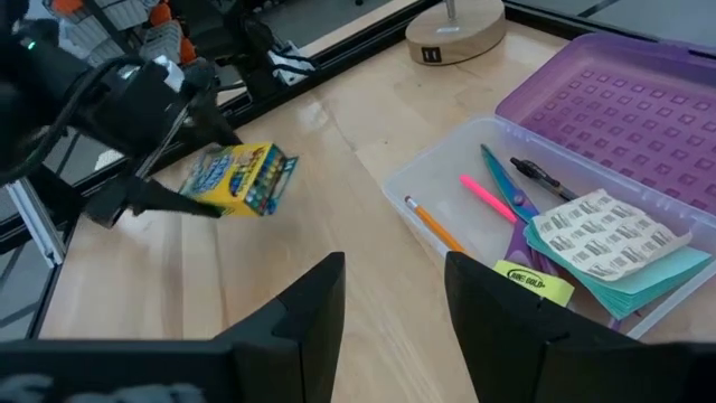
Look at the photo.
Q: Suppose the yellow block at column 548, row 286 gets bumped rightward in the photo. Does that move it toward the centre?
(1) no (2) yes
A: (1) no
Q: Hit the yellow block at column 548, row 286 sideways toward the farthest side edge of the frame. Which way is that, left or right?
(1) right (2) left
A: (2) left
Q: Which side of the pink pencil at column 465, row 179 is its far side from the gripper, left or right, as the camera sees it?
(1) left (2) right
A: (2) right
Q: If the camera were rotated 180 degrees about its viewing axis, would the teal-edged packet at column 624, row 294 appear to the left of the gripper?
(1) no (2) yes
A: (2) yes
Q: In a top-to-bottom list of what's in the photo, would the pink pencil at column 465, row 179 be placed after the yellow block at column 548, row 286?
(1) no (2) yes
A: (1) no
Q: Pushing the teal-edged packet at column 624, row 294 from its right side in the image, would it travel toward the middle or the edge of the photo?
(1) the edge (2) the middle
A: (2) the middle
